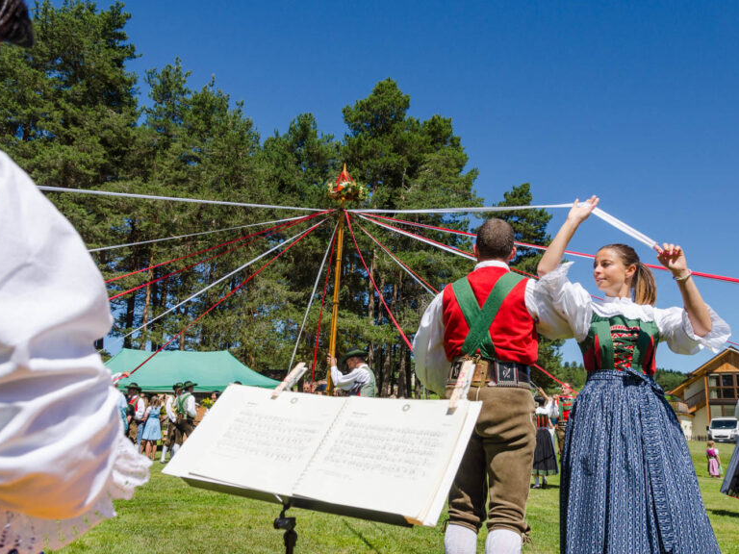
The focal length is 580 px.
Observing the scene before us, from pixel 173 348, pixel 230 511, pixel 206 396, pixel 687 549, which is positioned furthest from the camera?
pixel 173 348

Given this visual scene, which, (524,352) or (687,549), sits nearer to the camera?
(687,549)

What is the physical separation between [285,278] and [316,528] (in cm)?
2288

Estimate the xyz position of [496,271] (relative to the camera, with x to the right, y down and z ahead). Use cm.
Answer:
(65, -3, 294)

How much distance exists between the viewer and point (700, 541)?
2319 mm

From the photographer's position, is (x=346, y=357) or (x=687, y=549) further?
(x=346, y=357)

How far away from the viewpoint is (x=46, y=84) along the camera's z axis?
23.8 m

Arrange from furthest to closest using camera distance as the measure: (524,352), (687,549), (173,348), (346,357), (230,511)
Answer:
(173,348) → (346,357) → (230,511) → (524,352) → (687,549)

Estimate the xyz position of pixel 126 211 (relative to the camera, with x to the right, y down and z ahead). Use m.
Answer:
(-10.42, -2.83, 24.78)

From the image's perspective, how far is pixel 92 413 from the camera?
79 centimetres

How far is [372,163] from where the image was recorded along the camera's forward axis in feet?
90.8

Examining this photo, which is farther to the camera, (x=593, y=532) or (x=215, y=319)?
(x=215, y=319)

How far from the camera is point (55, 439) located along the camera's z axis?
74 cm

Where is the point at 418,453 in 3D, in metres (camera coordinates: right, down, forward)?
(0.15, 0.55, 1.79)

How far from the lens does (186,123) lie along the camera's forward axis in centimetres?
2783

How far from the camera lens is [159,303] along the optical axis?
90.7ft

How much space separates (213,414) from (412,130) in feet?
97.3

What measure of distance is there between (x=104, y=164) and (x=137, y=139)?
77.3 inches

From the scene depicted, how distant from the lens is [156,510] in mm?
5708

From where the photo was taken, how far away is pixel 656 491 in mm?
2387

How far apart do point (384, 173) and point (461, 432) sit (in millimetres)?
27682

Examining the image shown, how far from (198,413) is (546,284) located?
46.7 feet

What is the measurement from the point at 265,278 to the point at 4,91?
12688mm
